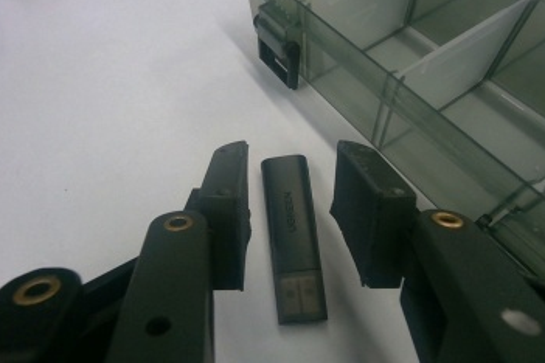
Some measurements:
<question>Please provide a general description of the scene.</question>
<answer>A dark USB stick lies on a white surface between the two black jaws of a gripper. In the upper right is part of a transparent, divided plastic box with a dark latch.</answer>
<question>From where this photo was taken, how far away is the organizer box seen at (437, 90) in mm? Format: JSON</question>
<answer>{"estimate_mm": 126}</answer>
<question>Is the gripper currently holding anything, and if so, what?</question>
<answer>The gripper does not appear to be holding anything, as there are visible gaps between its open jaws and the object lying between them.</answer>
<question>depth of the USB stick seen at (294, 239)
(Unit: mm) Format: JSON</question>
<answer>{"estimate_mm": 117}</answer>
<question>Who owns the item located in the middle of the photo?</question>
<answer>The photo does not show who owns it, so this cannot be determined.</answer>
